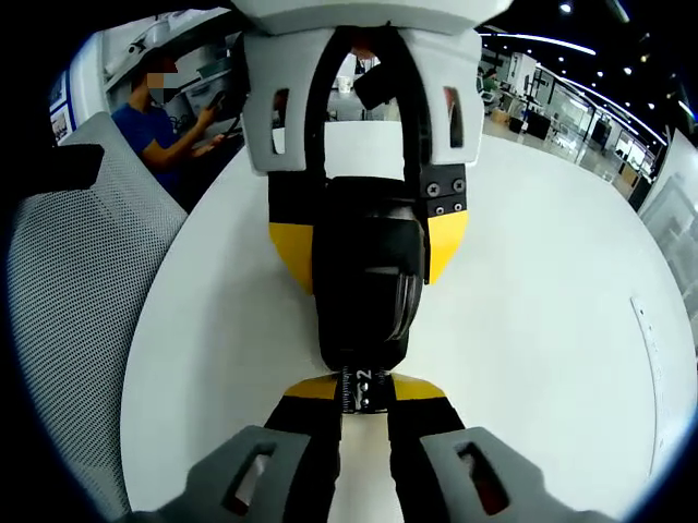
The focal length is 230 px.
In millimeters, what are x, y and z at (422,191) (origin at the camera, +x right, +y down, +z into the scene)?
(29, -34, 95)

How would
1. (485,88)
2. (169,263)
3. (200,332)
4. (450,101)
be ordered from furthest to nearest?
(485,88)
(169,263)
(200,332)
(450,101)

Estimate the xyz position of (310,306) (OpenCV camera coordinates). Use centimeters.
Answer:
(-3.2, 2.6, 15.5)

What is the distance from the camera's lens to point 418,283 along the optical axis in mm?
92

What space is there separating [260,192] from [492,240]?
0.26 metres

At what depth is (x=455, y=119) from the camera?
3.04 inches

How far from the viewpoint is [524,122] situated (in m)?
2.63

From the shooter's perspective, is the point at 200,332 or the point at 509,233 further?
the point at 509,233

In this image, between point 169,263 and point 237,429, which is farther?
point 169,263

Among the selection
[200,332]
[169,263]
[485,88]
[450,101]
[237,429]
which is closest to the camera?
[450,101]

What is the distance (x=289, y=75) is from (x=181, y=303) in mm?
184

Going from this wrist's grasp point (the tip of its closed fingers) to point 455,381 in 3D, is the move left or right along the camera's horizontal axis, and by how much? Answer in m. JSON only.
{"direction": "right", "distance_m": 0.057}

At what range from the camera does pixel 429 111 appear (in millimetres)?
73

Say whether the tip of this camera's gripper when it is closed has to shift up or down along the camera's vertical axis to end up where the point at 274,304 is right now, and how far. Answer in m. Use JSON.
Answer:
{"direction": "up", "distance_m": 0.036}

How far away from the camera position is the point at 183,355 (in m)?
0.13

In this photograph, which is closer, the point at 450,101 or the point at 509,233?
the point at 450,101

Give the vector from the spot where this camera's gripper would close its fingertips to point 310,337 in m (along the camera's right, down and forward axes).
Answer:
(-0.034, -0.018, 0.016)

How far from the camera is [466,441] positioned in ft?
0.16

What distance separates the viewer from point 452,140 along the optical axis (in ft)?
0.28

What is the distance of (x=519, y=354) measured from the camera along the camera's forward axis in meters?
0.13

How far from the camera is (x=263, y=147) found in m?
0.08

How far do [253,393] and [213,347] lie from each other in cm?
4.7

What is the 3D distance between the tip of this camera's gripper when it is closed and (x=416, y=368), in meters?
0.03

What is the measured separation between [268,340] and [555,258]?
283mm

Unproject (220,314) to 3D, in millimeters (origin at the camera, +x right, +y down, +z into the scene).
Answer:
(-101, 34, 149)

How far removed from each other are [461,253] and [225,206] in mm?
254

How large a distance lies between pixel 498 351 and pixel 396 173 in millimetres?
223
